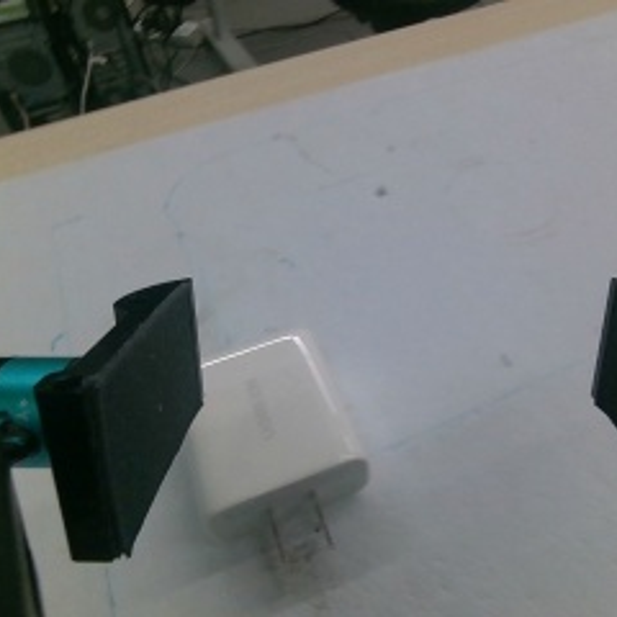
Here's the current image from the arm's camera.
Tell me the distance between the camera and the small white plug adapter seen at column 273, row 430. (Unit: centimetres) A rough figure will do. 16 cm.
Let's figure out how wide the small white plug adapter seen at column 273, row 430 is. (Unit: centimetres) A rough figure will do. 4 cm.
